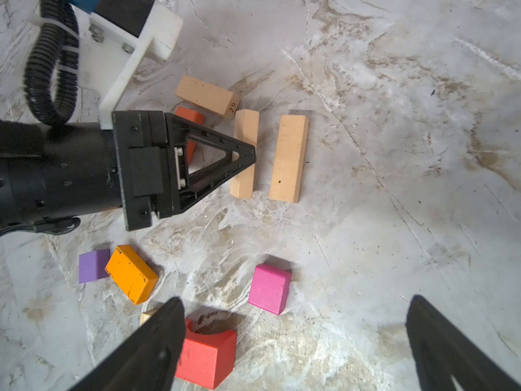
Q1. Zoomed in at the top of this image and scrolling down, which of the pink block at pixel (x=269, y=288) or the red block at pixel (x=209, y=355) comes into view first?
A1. the pink block

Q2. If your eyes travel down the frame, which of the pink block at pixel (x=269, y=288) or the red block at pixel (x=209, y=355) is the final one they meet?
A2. the red block

